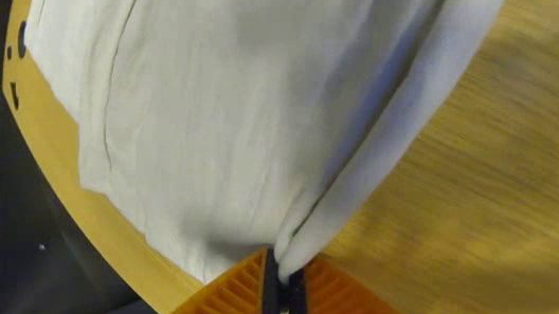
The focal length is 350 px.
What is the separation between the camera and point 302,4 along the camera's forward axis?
11.7 centimetres

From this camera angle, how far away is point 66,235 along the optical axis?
549 mm

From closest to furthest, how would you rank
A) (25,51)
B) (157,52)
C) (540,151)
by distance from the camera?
1. (540,151)
2. (157,52)
3. (25,51)

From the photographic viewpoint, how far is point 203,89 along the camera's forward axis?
6.19 inches

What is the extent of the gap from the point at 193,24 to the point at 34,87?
33.3 centimetres

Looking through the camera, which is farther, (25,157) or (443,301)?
(25,157)

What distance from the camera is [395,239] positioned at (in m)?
0.125

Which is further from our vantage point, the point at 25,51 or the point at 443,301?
the point at 25,51

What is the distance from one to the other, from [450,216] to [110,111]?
214mm

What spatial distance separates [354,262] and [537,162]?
0.087 metres

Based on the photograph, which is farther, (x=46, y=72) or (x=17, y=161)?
(x=17, y=161)

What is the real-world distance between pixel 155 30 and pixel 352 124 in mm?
127

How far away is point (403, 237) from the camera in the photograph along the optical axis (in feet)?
0.404

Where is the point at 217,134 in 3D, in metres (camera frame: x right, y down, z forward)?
(-0.030, -0.012, 0.160)

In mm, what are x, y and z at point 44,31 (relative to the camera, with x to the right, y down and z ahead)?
(-258, -142, 280)

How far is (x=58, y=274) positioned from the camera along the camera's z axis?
507 millimetres

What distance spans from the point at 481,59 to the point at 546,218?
67mm

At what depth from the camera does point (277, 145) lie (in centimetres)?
14.1

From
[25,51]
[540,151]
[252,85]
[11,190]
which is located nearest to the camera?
[540,151]

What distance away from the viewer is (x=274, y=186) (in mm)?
148

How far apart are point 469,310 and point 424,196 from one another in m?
0.065

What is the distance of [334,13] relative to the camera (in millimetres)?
111

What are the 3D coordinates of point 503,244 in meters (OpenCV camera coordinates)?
(0.080, 0.040, 0.101)
